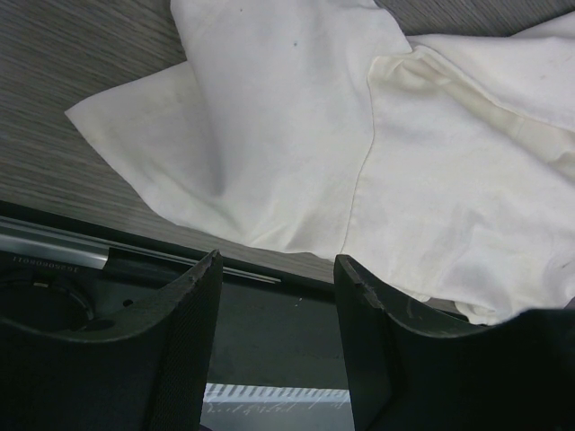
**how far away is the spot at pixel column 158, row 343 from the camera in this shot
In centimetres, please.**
The spot at pixel column 158, row 343 sits about 7.2 centimetres away.

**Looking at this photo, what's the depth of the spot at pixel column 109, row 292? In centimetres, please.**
The depth is 22.6 centimetres.

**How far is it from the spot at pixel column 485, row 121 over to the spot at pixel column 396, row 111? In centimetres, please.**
The distance is about 8.8 centimetres.

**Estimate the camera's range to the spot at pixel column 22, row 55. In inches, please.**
6.2 inches, roughly.

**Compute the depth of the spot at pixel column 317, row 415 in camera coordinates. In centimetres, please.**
That's 40.0 centimetres.

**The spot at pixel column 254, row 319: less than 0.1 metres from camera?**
no

